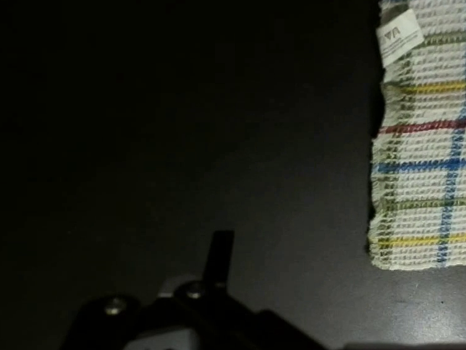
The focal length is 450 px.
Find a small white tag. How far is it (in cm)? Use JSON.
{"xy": [399, 34], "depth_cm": 27.0}
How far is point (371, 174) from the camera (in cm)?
31.1
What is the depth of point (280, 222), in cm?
32.7
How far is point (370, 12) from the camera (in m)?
0.272
